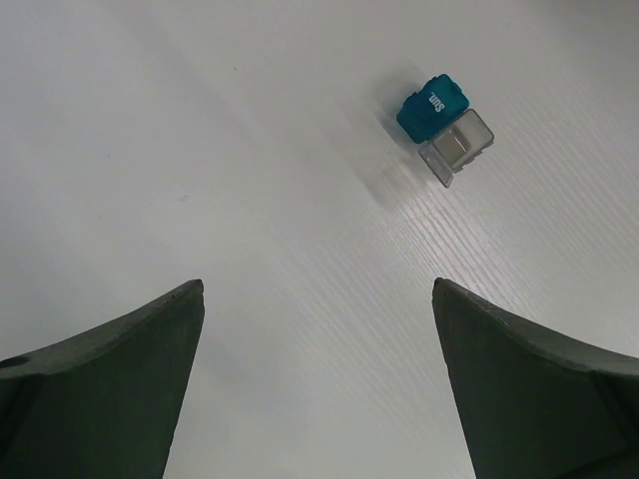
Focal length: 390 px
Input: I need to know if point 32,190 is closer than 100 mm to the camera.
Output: no
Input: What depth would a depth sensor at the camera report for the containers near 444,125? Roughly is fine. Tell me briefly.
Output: I'd estimate 254 mm.
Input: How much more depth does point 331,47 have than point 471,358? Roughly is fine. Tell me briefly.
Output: Point 331,47 is 163 mm farther back.
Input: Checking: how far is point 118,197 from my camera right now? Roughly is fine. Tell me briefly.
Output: It's 250 mm away.
